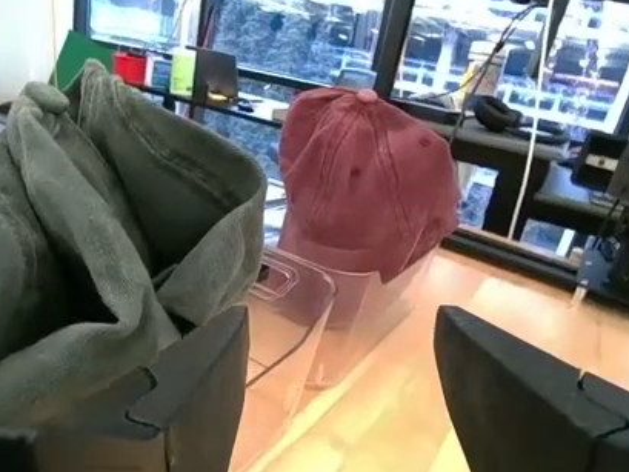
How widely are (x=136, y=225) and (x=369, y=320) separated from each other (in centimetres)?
35.1

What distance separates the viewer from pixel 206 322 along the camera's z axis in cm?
9.1

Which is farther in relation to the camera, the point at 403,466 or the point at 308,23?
the point at 308,23

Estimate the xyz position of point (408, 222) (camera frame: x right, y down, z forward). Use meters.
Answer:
(0.086, -0.013, 0.465)

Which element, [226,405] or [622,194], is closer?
[226,405]

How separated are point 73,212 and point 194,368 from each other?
0.091 m

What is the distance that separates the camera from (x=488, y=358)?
82 millimetres

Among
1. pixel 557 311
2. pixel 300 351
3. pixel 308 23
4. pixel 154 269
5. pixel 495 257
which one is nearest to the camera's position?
pixel 154 269

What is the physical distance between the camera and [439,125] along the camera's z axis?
1150mm

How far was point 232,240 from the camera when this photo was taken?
175mm

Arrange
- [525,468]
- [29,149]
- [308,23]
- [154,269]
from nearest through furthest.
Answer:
[525,468]
[29,149]
[154,269]
[308,23]

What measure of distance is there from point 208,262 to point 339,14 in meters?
4.016

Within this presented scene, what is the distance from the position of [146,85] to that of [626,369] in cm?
270.2

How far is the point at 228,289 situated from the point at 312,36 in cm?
405.2

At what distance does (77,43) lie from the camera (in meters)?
4.691

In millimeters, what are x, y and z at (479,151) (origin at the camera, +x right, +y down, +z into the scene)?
(350, -181, 1088)

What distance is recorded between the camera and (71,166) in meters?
0.151

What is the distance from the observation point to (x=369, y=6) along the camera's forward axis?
12.122 ft

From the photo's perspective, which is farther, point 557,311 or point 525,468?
point 557,311

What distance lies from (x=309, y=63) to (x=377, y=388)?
3837 mm

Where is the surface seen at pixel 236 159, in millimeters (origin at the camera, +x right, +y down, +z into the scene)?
(-29, -28, 182)

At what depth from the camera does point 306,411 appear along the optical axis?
36.0 cm

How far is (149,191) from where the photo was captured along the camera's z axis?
19.8 cm
